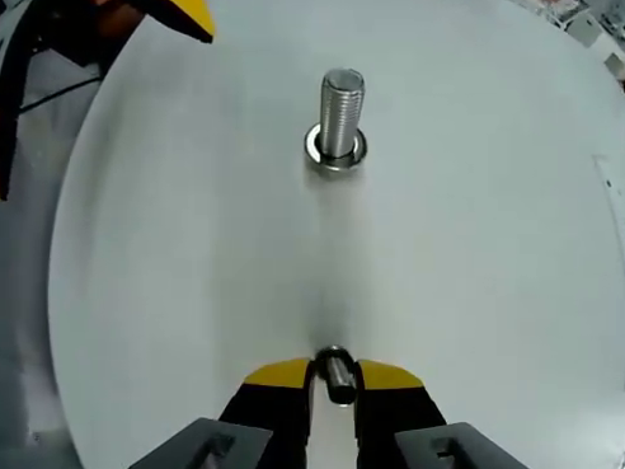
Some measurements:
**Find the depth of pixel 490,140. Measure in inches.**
Relative to the camera, pixel 490,140 sits at a depth of 6.7 in.

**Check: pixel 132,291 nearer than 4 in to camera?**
No

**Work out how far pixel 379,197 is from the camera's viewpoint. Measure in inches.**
In camera coordinates, pixel 379,197 has a depth of 6.1 in.

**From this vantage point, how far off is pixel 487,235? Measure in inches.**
Measured from the camera, pixel 487,235 is 5.8 in away.

